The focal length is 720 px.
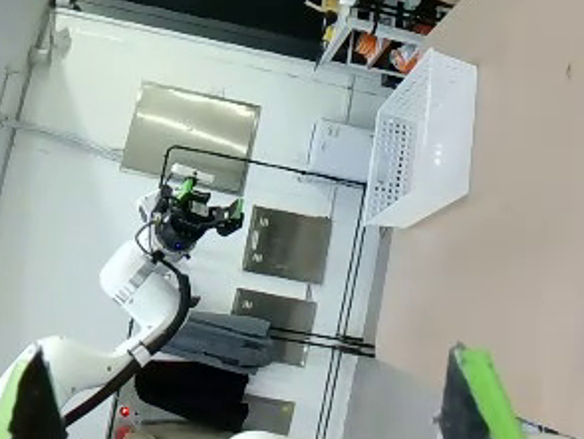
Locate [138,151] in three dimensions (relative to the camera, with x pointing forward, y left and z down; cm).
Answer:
(402.7, 87.5, -37.7)

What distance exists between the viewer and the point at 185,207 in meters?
1.203

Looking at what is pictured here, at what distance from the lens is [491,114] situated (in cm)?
90.4

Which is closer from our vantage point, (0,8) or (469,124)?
(469,124)

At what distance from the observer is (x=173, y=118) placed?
4.094 meters

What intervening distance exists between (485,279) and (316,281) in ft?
11.028

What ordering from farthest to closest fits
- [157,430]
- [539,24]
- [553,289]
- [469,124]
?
[157,430]
[469,124]
[539,24]
[553,289]

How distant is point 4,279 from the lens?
12.416ft

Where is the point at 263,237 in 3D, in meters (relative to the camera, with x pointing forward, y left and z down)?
(4.162, 0.165, 0.105)

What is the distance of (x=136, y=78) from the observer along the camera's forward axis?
13.347ft

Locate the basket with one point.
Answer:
(426, 136)

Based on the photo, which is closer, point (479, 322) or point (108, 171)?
point (479, 322)

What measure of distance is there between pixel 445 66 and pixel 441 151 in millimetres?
123

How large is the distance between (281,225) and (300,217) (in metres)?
0.126

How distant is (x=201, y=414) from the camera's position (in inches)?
152.74

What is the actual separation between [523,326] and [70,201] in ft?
11.532

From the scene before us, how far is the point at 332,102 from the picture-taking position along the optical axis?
4287 mm

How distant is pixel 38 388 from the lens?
0.405 ft
